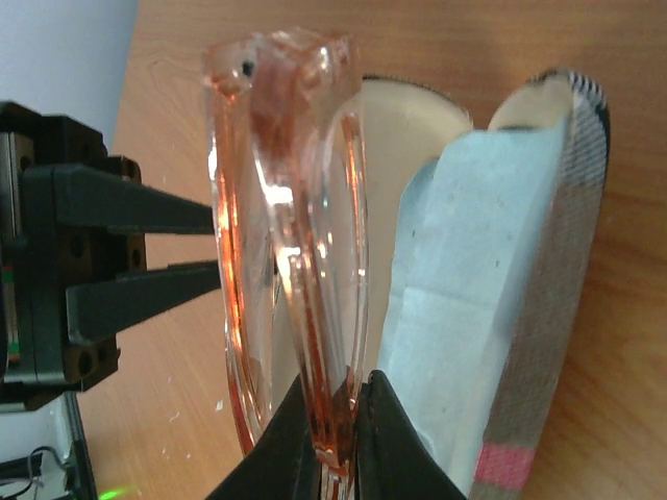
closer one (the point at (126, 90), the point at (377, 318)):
The point at (377, 318).
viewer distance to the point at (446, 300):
13.6 centimeters.
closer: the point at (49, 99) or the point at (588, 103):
The point at (588, 103).
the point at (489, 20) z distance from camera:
14.8 centimeters.
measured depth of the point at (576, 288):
10.9 centimeters.
